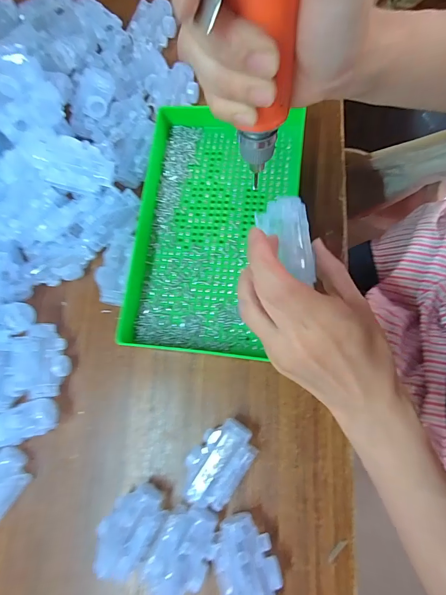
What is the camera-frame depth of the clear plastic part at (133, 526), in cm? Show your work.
Edges: (151, 483), (102, 579)
Physical size across the view ≈ 8.9 cm
Apparent size = √((151 - 102)² + (579 - 483)²) = 108 px
Focal length ≈ 350 px
Depth = focal length · physical size / apparent size = 350 · 8.9 / 108 = 28.8 cm
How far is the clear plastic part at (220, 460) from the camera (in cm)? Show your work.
Edges: (239, 421), (189, 504)
Physical size across the view ≈ 8.0 cm
Apparent size = √((239 - 189)² + (504 - 421)²) = 97 px
Depth = focal length · physical size / apparent size = 350 · 8.0 / 97 = 28.9 cm
